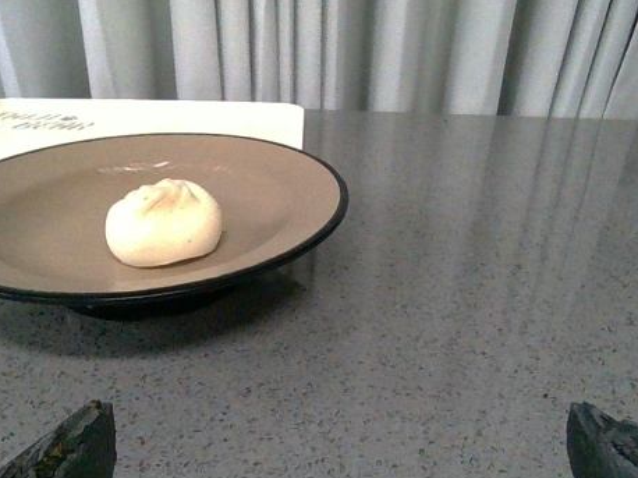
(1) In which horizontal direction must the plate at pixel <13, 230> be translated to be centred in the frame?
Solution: Right
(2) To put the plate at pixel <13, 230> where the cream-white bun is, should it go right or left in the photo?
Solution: Right
